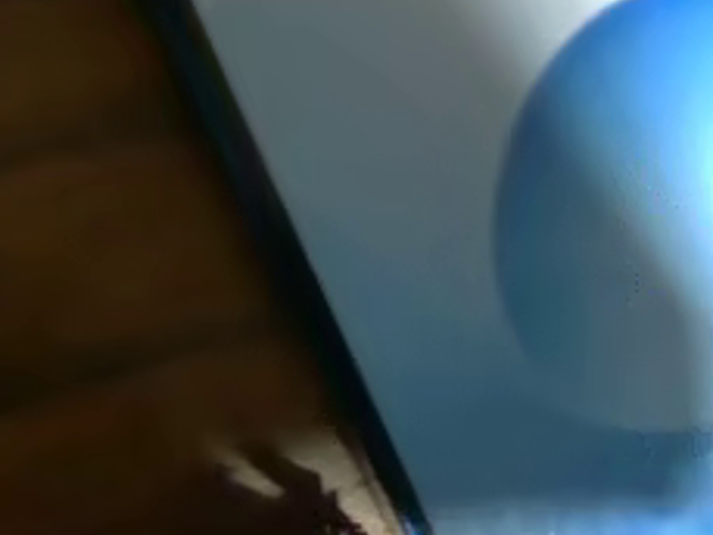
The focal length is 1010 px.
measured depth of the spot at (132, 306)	8 cm.
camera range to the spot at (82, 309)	8 cm.
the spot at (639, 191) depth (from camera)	9 cm.
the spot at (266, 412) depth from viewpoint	9 cm.
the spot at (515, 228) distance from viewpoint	9 cm.
